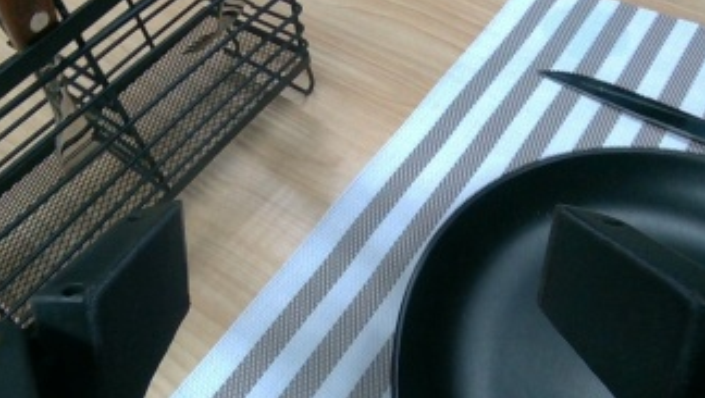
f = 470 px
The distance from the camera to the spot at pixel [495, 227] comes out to 0.213 m.
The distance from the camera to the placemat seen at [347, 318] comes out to 0.210 m.
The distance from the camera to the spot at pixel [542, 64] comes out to 0.289 m.
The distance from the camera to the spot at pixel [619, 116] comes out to 0.266 m.
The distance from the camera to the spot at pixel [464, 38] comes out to 0.305 m.
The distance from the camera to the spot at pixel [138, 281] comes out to 0.072 m.
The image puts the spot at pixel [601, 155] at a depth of 0.219 m.
